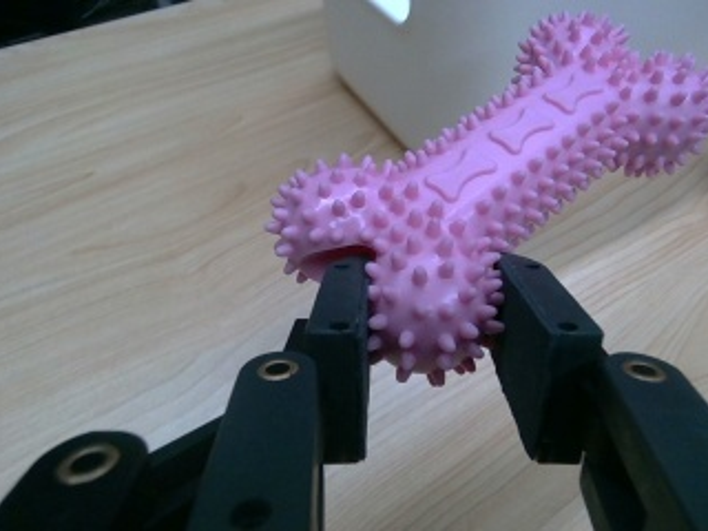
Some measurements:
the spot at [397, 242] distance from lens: 9 cm
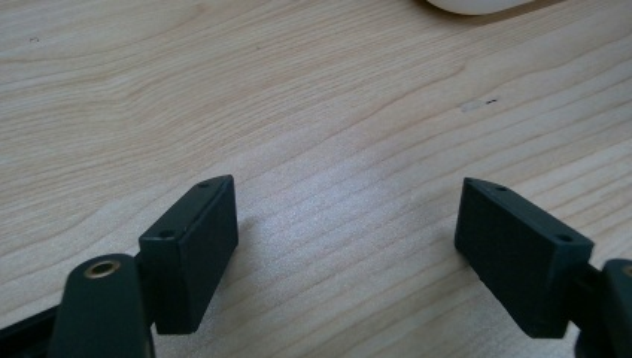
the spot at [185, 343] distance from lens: 9 cm
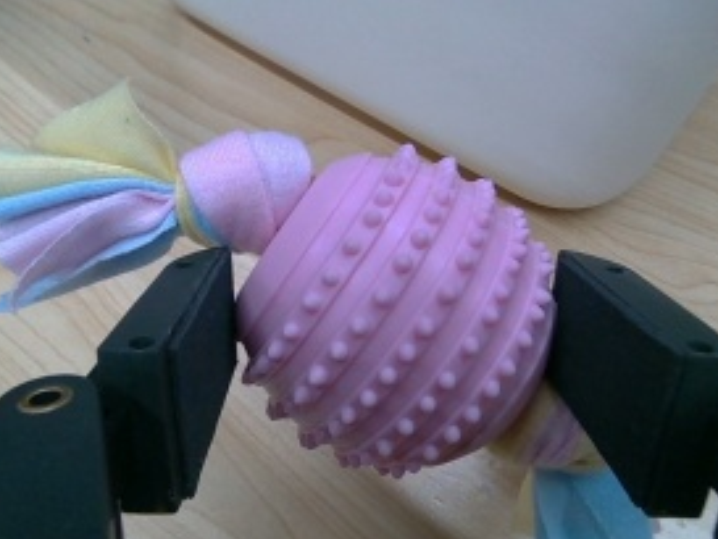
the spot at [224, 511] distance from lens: 16 cm
